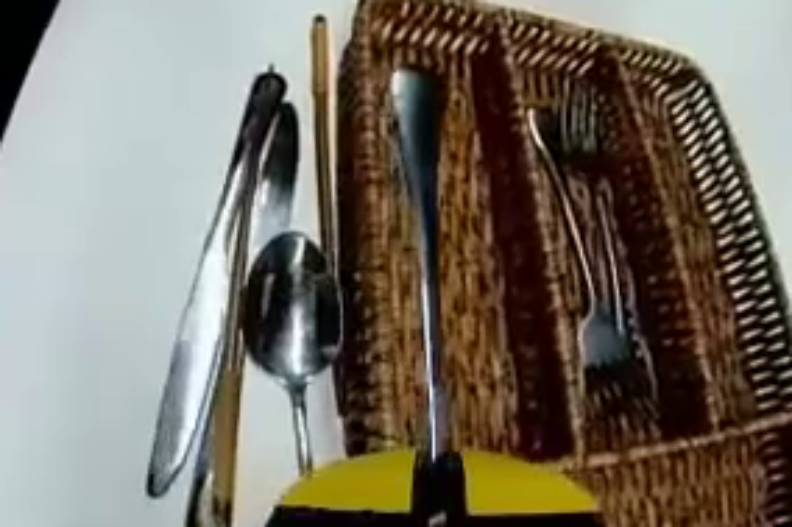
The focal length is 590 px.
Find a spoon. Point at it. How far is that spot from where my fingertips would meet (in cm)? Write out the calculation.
Where the fingertips would meet: at (478, 426), depth ≈ 12.8 cm
Spoon: at (294, 296), depth ≈ 24.0 cm
Ahead = object depth - fingertip depth = 24.0 - 12.8 = 11.2 cm
Right of the fingertips ≈ -6.8 cm
Down from the fingertips ≈ -0.9 cm
Straight-line distance = sqrt(ahead^2 + right^2 + down^2) = sqrt(11.2^2 + (-6.8)^2 + (-0.9)^2) = 13.1 cm
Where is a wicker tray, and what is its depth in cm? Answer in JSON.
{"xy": [704, 458], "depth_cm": 28.1}
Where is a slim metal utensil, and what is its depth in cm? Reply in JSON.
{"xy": [425, 163], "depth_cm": 13.8}
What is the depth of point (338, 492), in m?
0.092
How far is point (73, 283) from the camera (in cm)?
23.1
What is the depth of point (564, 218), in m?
0.333
